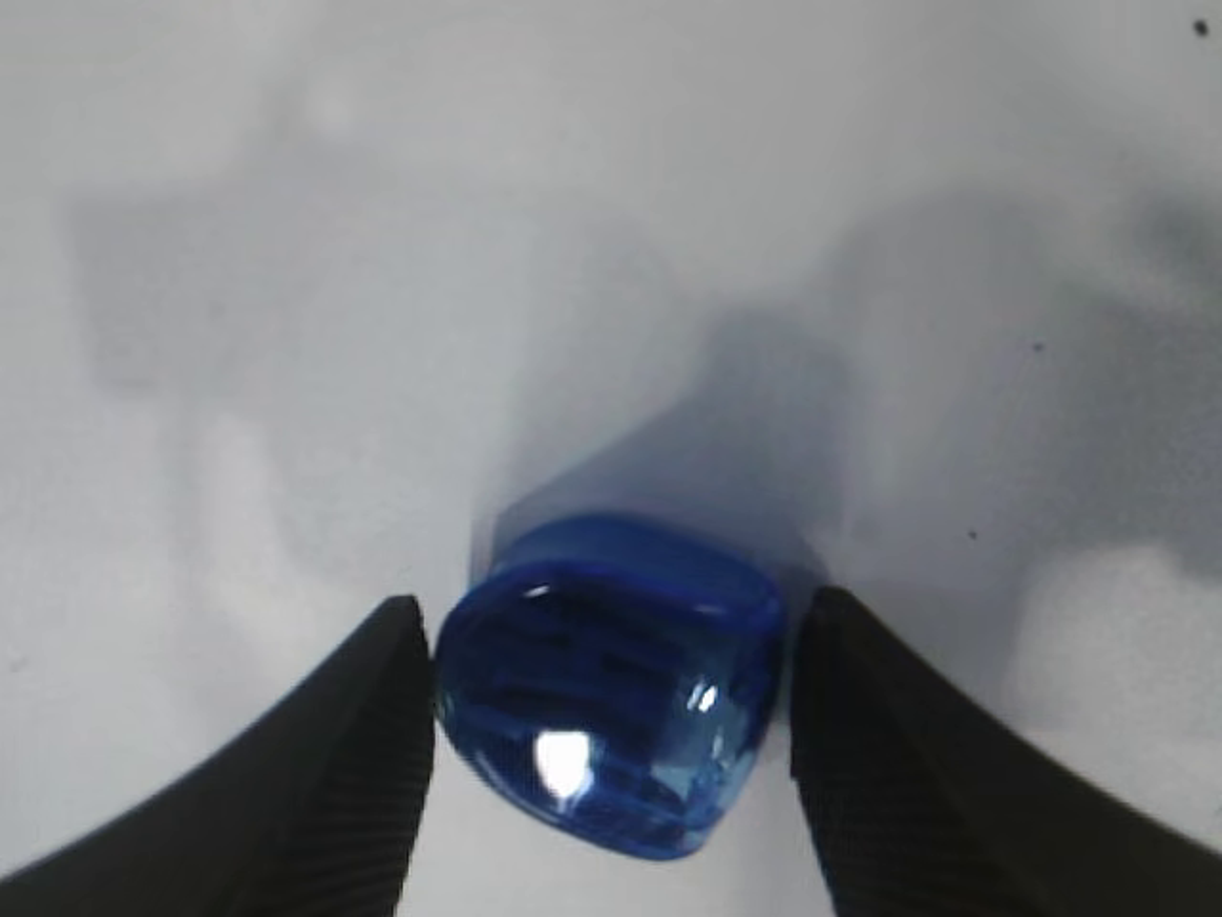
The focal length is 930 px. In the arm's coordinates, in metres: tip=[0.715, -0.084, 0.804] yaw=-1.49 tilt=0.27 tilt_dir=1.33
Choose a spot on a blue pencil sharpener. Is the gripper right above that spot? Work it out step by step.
Blue pencil sharpener: at (608, 667)
Where the gripper would land: (605, 618)
Gap right in the picture: about 0.003 m
Gap up in the picture: about 0.001 m
Picture right, in the arm's axes = (cos(yaw), sin(yaw)) = (cos(-1.49), sin(-1.49)) = (0.081, -0.997)
Picture up, in the arm's axes = (-sin(yaw), cos(yaw)) = (0.997, 0.081)
Move = gap right * picture right + gap up * picture up = 0.003 * (0.081, -0.997) + 0.001 * (0.997, 0.081) = (0.001, -0.003) m
New position = tip + move = (0.715, -0.084) + (0.001, -0.003) = (0.716, -0.087) m
Length of the move = sqrt(0.001^2 + (-0.003)^2) = 0.003 m
Lined up (within 0.02 m)? 0.003 < 0.02, so yes
